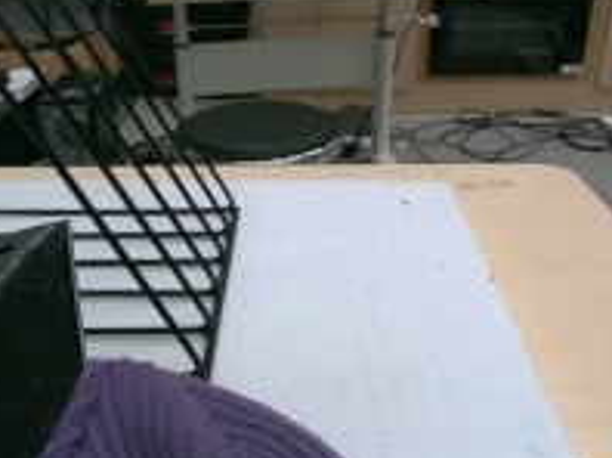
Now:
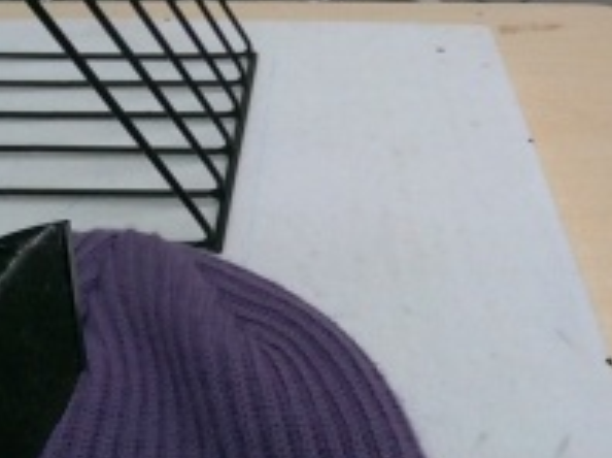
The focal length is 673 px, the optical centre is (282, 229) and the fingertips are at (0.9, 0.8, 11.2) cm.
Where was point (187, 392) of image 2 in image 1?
out of view
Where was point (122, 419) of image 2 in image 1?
out of view
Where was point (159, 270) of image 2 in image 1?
[152, 393]
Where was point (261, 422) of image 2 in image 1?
out of view
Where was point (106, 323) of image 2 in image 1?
[102, 444]
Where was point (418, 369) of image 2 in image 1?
out of view
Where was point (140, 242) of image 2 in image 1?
[134, 370]
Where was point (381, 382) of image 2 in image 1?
out of view
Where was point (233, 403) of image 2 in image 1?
out of view
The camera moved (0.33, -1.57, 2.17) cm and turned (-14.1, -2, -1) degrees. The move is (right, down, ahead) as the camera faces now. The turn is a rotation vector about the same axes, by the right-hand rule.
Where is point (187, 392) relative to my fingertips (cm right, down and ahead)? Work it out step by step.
Same point in image 1: out of view, so can't triangulate
Depth by eye ≈ 18.4 cm
Right of the camera = (x - centre x) · depth / focal length = (187 - 282) · 18.4 / 673 = -2.6 cm
Down from the camera = (y - centre y) · depth / focal length = (392 - 229) · 18.4 / 673 = 4.5 cm
Offset = (right, down, depth) - fingertips = (-2.6, 4.5, 18.4) - (0.9, 0.8, 11.2) = (-3.5, 3.7, 7.2) cm
Between the fingers? no
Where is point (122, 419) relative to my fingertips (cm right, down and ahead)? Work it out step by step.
Same point in image 1: out of view, so can't triangulate
Depth by eye ≈ 18.2 cm
Right of the camera = (x - centre x) · depth / focal length = (122 - 282) · 18.2 / 673 = -4.3 cm
Down from the camera = (y - centre y) · depth / focal length = (419 - 229) · 18.2 / 673 = 5.1 cm
Offset = (right, down, depth) - fingertips = (-4.3, 5.1, 18.2) - (0.9, 0.8, 11.2) = (-5.2, 4.3, 7.0) cm
Between the fingers? no
